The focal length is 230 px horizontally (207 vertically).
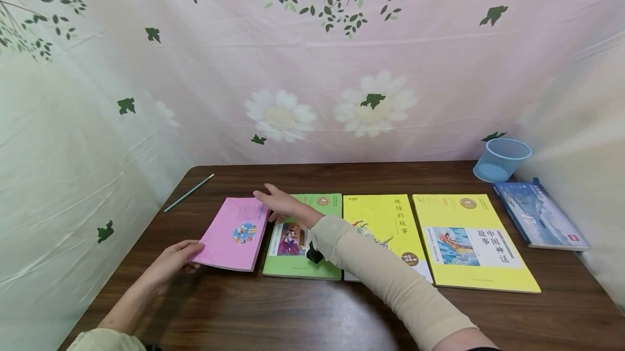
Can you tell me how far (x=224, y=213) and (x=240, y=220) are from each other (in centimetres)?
5.2

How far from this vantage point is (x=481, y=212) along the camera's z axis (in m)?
0.516

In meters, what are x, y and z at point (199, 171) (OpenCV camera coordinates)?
(-0.388, -0.016, 0.795)

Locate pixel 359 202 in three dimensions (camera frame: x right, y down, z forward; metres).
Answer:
(0.132, 0.079, 0.591)

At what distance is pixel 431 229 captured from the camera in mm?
508

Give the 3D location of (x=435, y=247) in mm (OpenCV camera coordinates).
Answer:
(268, 169, 476)

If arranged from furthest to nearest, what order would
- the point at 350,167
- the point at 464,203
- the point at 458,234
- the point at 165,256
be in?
the point at 350,167
the point at 464,203
the point at 458,234
the point at 165,256

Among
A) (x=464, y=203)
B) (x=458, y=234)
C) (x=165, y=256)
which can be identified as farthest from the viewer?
(x=464, y=203)

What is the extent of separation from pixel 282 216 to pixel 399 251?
0.278 meters

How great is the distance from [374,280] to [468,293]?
232 millimetres

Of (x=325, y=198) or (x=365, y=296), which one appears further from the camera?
(x=325, y=198)

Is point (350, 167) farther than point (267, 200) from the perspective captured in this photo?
Yes

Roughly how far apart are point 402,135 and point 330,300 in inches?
18.15

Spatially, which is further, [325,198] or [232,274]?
[325,198]

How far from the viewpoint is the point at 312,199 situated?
60.5cm

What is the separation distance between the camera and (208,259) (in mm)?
465

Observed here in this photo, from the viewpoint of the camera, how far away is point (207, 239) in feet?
1.667

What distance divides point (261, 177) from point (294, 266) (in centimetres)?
35.4

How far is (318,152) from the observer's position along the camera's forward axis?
685 millimetres

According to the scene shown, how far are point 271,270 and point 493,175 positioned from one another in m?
0.624

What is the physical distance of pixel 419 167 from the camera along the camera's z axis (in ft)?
2.246

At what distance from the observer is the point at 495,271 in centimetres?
42.9

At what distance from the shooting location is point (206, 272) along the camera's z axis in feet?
1.643
